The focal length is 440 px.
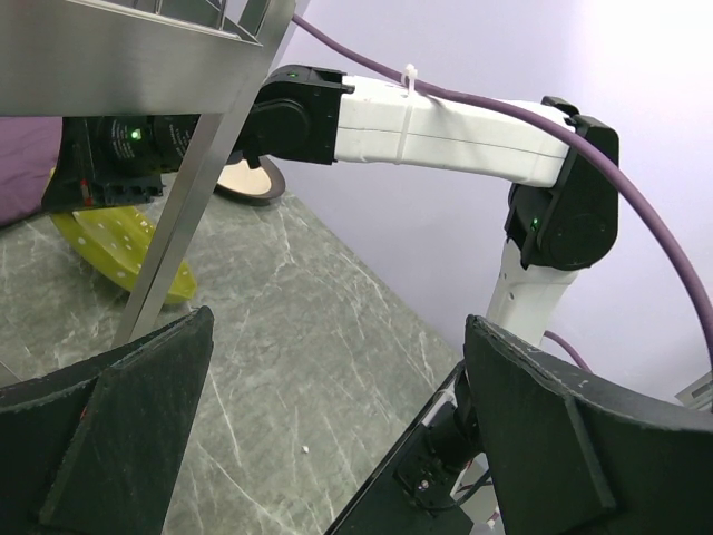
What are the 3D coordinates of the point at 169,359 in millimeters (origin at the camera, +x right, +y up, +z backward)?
(-50, -24, -116)

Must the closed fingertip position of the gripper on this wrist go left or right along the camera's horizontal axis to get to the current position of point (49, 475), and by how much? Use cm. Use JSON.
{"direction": "left", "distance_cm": 4.4}

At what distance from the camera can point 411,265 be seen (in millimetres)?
879

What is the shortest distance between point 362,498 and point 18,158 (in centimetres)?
56.5

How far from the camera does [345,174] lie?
91.2 cm

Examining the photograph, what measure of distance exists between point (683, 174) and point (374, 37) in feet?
1.88

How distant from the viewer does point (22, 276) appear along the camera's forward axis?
449 mm

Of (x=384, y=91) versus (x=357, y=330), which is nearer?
(x=384, y=91)

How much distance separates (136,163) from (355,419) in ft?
1.30

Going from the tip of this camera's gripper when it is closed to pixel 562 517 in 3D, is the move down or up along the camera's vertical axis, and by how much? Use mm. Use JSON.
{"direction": "down", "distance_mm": 28}

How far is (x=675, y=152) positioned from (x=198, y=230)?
0.72m

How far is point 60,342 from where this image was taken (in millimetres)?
421

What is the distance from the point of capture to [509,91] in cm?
73.0

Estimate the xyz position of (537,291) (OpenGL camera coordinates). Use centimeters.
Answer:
(17.3, -2.0, -41.1)

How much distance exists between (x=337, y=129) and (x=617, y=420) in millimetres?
292

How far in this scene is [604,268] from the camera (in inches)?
28.02

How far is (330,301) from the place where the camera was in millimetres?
731

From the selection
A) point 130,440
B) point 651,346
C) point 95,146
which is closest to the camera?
point 130,440

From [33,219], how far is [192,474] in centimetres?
35.7

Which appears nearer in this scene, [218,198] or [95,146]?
[95,146]

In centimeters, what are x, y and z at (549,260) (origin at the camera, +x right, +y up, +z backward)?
(16.7, 0.9, -37.3)

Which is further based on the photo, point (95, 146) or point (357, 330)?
point (357, 330)

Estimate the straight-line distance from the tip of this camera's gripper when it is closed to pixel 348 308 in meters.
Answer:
0.59

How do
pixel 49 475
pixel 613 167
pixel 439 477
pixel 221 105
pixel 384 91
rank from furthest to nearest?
pixel 439 477 → pixel 384 91 → pixel 613 167 → pixel 221 105 → pixel 49 475

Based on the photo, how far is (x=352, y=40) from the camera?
849mm

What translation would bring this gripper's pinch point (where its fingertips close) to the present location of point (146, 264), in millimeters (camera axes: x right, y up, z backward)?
(-103, 21, -77)

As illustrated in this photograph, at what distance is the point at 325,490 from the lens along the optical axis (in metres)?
0.47
